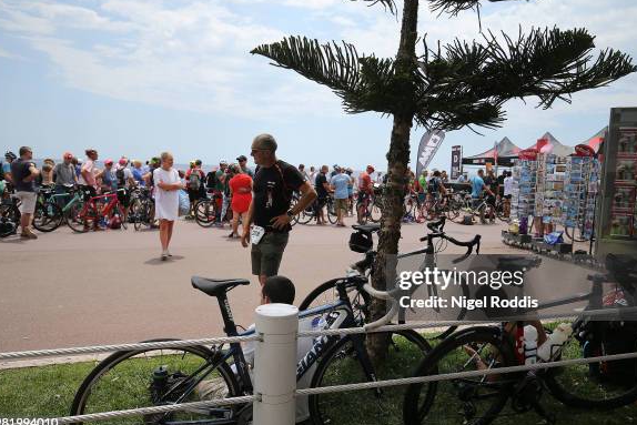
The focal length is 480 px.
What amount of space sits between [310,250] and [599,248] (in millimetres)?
5388

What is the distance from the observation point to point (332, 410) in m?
3.20

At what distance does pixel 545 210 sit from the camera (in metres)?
11.0

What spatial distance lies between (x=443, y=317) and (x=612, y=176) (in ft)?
21.3

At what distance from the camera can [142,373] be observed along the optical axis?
140 inches

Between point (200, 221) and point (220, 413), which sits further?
point (200, 221)

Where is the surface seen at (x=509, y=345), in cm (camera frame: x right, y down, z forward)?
(122, 85, 308)

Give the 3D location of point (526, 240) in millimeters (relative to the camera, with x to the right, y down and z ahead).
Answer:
(4833, 645, 11161)

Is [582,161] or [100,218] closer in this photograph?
[582,161]

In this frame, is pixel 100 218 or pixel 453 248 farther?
pixel 100 218

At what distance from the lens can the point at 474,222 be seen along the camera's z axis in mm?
17346

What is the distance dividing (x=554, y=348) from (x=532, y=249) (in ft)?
27.6

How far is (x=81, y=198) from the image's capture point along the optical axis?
11925mm

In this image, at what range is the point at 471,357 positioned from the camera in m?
3.11

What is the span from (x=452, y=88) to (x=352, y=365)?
1.91 meters

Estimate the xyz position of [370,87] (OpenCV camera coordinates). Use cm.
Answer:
(32, -77, 295)

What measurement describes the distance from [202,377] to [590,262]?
3.48m

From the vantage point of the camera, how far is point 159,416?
106 inches

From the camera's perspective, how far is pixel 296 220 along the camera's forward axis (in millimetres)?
15230

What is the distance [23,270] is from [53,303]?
7.14 ft

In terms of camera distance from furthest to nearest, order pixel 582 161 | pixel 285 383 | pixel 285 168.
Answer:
pixel 582 161 > pixel 285 168 > pixel 285 383

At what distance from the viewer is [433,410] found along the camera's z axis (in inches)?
129

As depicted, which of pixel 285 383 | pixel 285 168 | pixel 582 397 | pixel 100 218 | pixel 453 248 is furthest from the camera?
pixel 100 218
